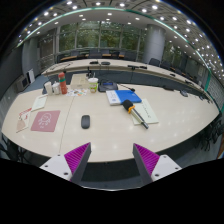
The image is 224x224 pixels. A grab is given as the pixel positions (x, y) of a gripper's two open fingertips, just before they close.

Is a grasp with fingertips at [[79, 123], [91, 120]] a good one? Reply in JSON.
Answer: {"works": true}

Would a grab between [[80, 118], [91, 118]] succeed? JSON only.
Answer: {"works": true}

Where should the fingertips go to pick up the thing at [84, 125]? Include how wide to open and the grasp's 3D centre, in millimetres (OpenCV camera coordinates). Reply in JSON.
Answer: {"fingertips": [[79, 122], [91, 121]], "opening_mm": 78, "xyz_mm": [-175, 70, 560]}

